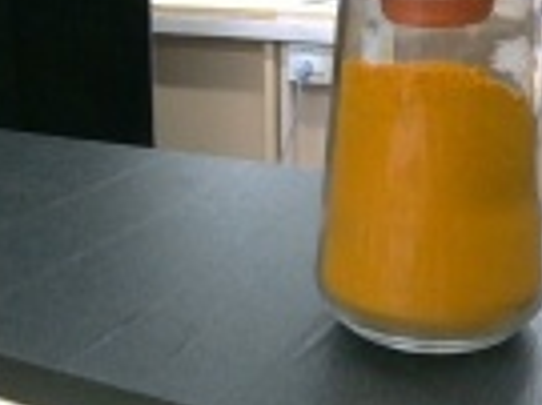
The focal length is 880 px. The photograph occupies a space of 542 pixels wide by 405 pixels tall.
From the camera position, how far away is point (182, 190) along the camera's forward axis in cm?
37.6

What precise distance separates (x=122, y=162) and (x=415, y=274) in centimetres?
22.2

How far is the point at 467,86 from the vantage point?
218 millimetres

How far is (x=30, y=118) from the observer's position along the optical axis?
1652mm

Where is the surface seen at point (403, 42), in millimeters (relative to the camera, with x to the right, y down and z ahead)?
(34, -41, 218)

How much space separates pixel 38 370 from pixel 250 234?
0.114 m

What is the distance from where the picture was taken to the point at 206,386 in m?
0.218

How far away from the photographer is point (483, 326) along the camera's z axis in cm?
22.9

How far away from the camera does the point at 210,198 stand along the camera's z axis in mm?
363

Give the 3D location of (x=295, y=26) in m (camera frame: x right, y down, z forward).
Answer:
(0.049, -0.347, 1.698)

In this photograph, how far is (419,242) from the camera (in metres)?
0.224

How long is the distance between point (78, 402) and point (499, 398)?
10.5 cm

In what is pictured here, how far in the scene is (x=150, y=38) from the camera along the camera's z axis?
1507mm

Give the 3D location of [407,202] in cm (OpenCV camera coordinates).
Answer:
(3.5, 0.0, 22.4)

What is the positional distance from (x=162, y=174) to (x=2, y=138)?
4.56 inches

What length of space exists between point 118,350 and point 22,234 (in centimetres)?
10.3

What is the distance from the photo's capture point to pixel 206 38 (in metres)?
1.829

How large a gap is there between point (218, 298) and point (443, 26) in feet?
0.356
